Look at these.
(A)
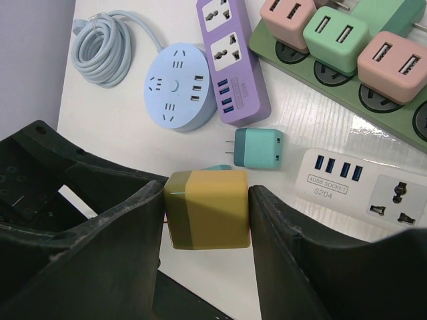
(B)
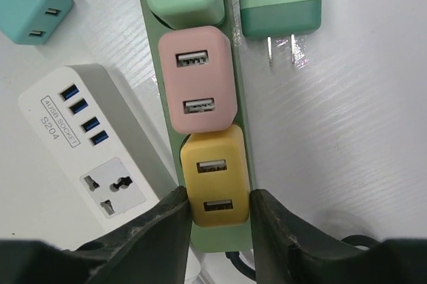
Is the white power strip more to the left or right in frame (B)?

left

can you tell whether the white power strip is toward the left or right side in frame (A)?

right

